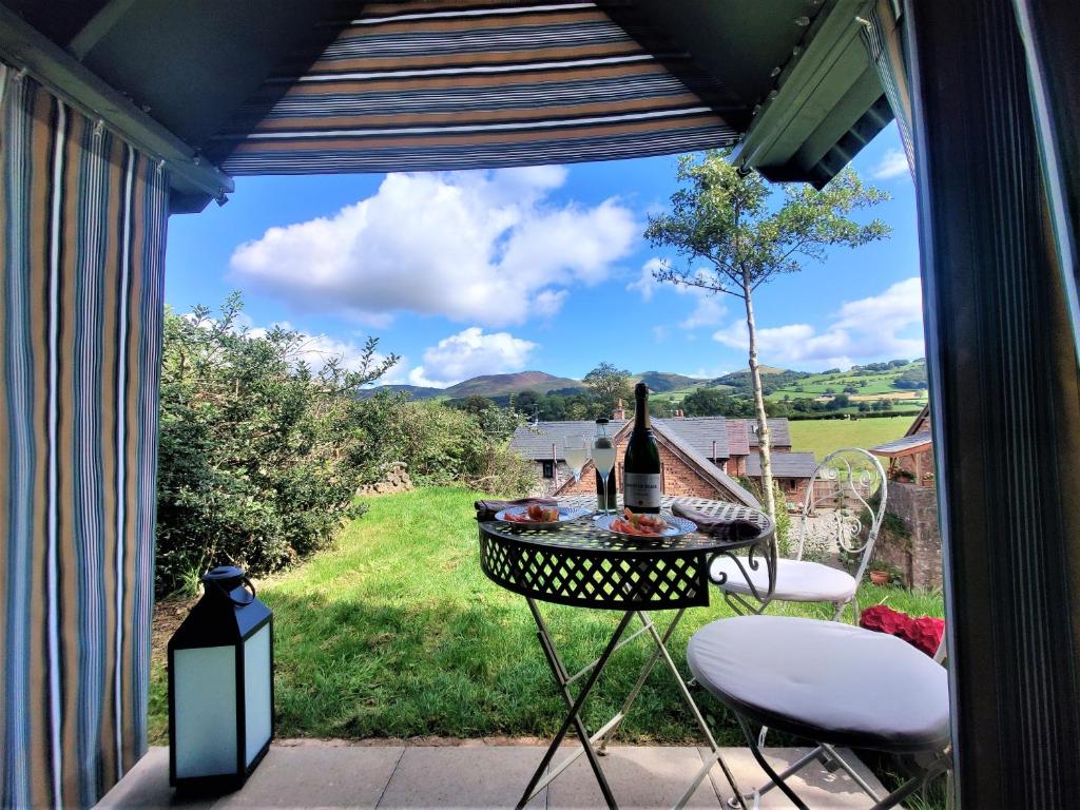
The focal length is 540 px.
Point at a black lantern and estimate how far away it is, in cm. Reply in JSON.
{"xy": [220, 685], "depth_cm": 121.8}
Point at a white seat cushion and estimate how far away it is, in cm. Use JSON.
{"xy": [824, 680], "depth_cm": 90.3}
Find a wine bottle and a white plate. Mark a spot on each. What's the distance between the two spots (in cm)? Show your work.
Wine bottle: at (641, 459), depth ~ 124.4 cm
White plate: at (668, 518), depth ~ 116.0 cm
Difference across the image ~ 12.2 cm
Depth difference = 124.4 - 116.0 = 8.4 cm
Distance = sqrt(difference across the image**2 + depth difference**2) = sqrt(12.2**2 + 8.4**2) = 14.8 cm
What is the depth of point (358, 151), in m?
1.593
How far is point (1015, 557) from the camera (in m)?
0.747
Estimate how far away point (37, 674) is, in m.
1.073
